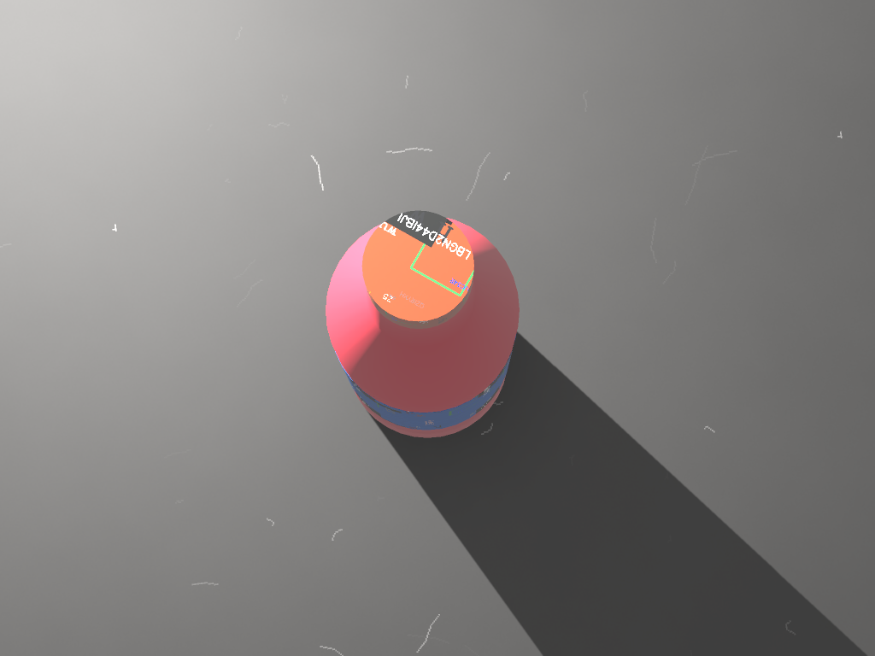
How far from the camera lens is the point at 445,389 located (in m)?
0.667

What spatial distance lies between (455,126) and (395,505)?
5.67 inches

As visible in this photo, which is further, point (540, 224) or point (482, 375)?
point (540, 224)

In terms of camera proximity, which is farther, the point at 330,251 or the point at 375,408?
the point at 330,251

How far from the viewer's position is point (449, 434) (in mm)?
811

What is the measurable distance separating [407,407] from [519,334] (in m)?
0.140

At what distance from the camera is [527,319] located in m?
0.818

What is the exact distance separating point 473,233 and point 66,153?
0.216m

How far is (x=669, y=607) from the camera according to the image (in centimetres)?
80.5

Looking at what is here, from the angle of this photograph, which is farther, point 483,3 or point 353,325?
point 483,3

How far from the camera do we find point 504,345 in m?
0.672

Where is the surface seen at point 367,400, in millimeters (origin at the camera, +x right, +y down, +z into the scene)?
(-23, 24, 729)

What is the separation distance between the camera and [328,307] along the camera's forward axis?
26.65 inches

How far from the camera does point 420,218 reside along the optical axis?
588 mm

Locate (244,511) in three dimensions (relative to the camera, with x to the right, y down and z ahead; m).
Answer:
(-0.071, 0.068, 0.810)

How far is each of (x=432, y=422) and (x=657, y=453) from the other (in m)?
0.110

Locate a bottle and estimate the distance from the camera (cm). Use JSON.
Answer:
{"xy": [424, 323], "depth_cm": 59.0}

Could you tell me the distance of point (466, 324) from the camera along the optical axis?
0.640 m
